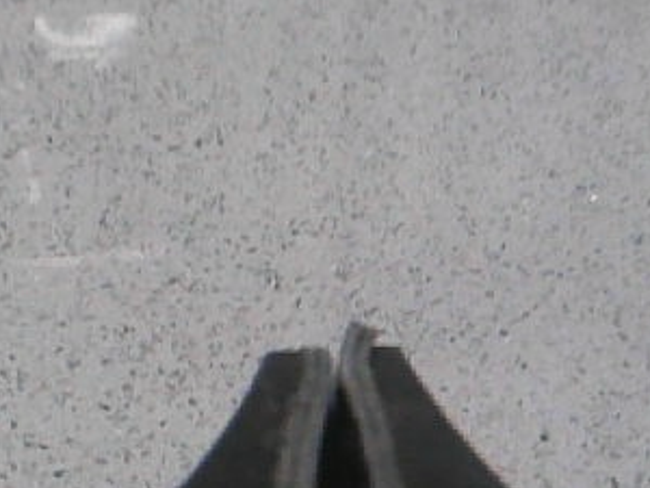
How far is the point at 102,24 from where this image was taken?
383 millimetres

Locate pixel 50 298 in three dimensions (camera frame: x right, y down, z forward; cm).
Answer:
(-7.6, 1.5, 29.6)

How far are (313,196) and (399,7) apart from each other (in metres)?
0.109

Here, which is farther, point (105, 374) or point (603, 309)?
point (603, 309)

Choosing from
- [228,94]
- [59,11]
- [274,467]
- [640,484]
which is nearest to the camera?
[274,467]

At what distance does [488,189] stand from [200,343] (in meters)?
0.105

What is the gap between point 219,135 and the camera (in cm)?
34.5

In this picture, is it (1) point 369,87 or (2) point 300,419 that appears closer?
(2) point 300,419

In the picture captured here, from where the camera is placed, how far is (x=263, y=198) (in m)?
0.325

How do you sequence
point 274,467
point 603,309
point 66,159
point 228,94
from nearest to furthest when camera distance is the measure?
point 274,467, point 603,309, point 66,159, point 228,94

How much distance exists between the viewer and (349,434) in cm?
10.4

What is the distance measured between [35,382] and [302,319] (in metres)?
0.072

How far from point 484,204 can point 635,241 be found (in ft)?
0.151

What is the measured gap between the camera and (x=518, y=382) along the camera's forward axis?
0.924 ft

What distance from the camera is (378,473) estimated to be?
0.297ft

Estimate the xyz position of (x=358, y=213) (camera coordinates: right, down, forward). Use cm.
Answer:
(1.0, -0.9, 32.3)

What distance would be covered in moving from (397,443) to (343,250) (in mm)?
216

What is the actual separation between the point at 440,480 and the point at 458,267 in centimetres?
22.1

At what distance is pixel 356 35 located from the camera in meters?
0.385

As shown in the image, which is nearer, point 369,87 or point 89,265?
point 89,265

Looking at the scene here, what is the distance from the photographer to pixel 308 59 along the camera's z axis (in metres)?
0.374

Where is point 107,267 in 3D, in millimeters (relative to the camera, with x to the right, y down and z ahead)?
(-62, 7, 304)

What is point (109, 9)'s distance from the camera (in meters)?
0.390
